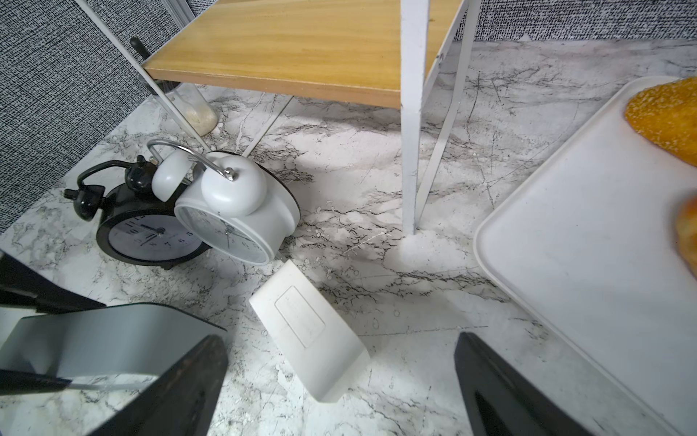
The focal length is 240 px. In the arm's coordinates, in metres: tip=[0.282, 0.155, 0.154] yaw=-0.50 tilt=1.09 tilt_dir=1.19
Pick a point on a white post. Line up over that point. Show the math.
White post: pixel (417, 15)
Spot straight below the gripper: (378, 374)
Gap right in the image ≈ 0.047 m
Gap up in the image ≈ 0.111 m
Image right, in the arm's axes = (cos(yaw), sin(yaw)) = (cos(-0.50), sin(-0.50)) = (0.878, -0.479)
Image up, in the arm's axes = (-sin(yaw), cos(yaw)) = (0.479, 0.878)
Move = gap right · image right + gap up · image up = 0.047 · (0.878, -0.479) + 0.111 · (0.479, 0.878) = (0.094, 0.075) m
Goal = tip + move = (0.282, 0.155) + (0.094, 0.075) = (0.376, 0.230) m
Distance to move = √(0.094² + 0.075²) = 0.120 m
Lined up before the move (within 0.02 m)? 0.120 ≥ 0.02, so no
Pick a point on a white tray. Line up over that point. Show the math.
White tray: pixel (574, 246)
Spot straight below the gripper: (378, 374)
Gap right in the image ≈ 0.186 m
Gap up in the image ≈ 0.090 m
Image right, in the arm's axes = (cos(yaw), sin(yaw)) = (cos(-0.50), sin(-0.50)) = (0.878, -0.479)
Image up, in the arm's axes = (-sin(yaw), cos(yaw)) = (0.479, 0.878)
Move = gap right · image right + gap up · image up = 0.186 · (0.878, -0.479) + 0.090 · (0.479, 0.878) = (0.206, -0.010) m
Goal = tip + move = (0.282, 0.155) + (0.206, -0.010) = (0.488, 0.145) m
Distance to move = √(0.206² + (-0.010)²) = 0.206 m
Lined up before the move (within 0.02 m)? 0.206 ≥ 0.02, so no
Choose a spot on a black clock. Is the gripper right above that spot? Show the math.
Black clock: pixel (141, 233)
Spot straight below the gripper: (378, 374)
Gap right in the image ≈ -0.251 m
Gap up in the image ≈ 0.124 m
Image right, in the arm's axes = (cos(yaw), sin(yaw)) = (cos(-0.50), sin(-0.50)) = (0.878, -0.479)
Image up, in the arm's axes = (-sin(yaw), cos(yaw)) = (0.479, 0.878)
Move = gap right · image right + gap up · image up = -0.251 · (0.878, -0.479) + 0.124 · (0.479, 0.878) = (-0.161, 0.229) m
Goal = tip + move = (0.282, 0.155) + (-0.161, 0.229) = (0.121, 0.384) m
Distance to move = √((-0.161)² + 0.229²) = 0.280 m
Lined up (within 0.02 m)? 0.280 ≥ 0.02, so no
